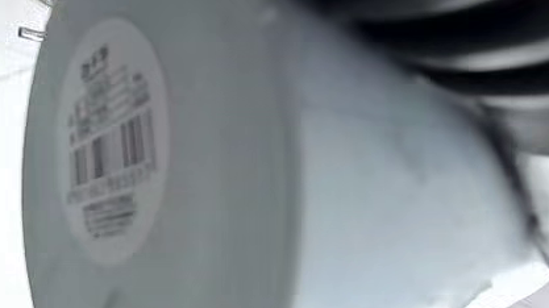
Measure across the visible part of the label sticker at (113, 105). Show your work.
Actual span ≈ 4.5 cm
Edges: (113, 19), (113, 263)
Apparent span = 263 − 19 = 244 px
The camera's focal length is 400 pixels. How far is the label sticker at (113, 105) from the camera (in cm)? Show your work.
Depth = focal length × actual span ÷ apparent span = 400 × 4.5 ÷ 244 = 7.4 cm
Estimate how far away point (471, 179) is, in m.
0.068
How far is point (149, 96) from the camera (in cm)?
6.7
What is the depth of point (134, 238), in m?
0.068
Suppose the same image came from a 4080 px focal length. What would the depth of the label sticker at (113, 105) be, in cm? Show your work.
Depth = focal length × actual span ÷ apparent span = 4080 × 4.5 ÷ 244 = 75.2 cm
